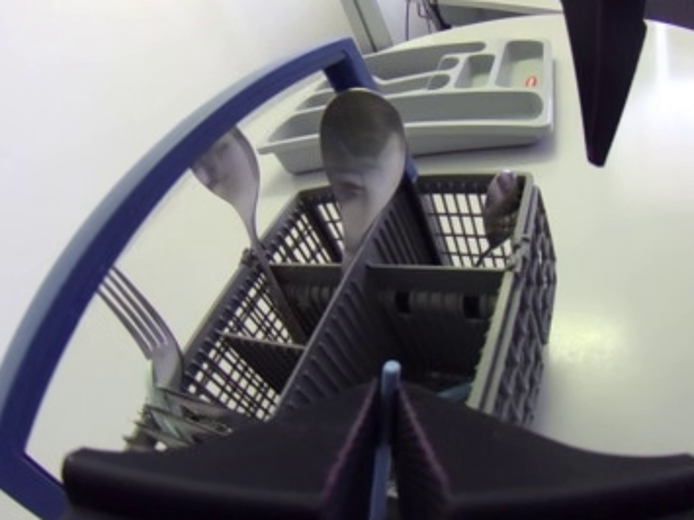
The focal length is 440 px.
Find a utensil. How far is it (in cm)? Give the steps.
Location: (360, 122)
Edges: (331, 182), (404, 169)
Apparent size = √((404 − 331)² + (182 − 169)²) = 74 px
Physical size ≈ 3.3 cm
Distance from the camera = focal length × physical size / apparent size = 440 × 3.3 / 74 = 19.6 cm
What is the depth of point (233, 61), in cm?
83.1
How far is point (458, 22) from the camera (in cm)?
120.4
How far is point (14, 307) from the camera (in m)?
0.464
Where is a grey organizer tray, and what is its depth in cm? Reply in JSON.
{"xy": [470, 90], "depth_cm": 47.6}
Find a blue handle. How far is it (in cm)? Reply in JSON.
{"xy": [36, 348], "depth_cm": 8.1}
